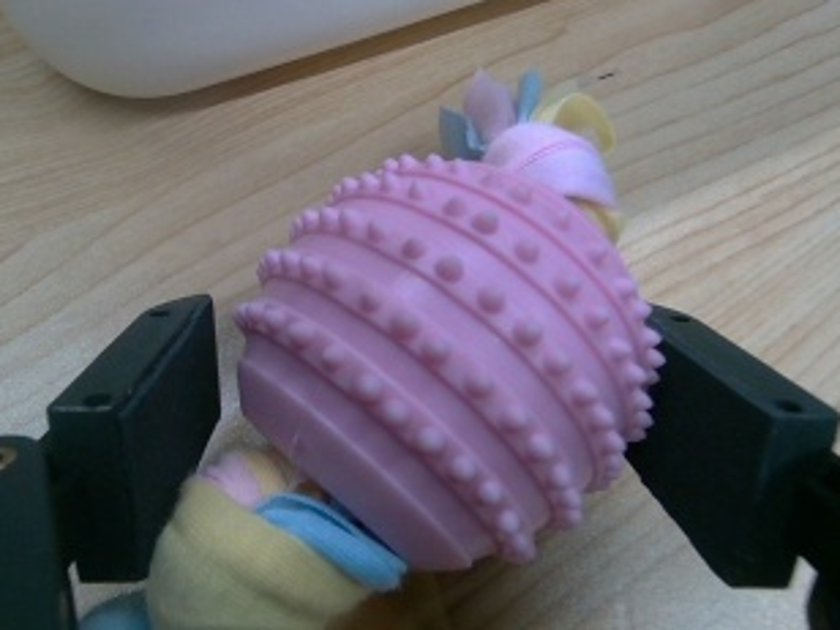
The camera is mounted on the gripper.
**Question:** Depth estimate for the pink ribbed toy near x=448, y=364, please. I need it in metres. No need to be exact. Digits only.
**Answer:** 0.06

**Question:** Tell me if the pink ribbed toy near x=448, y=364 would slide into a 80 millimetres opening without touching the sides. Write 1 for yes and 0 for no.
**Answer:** 1

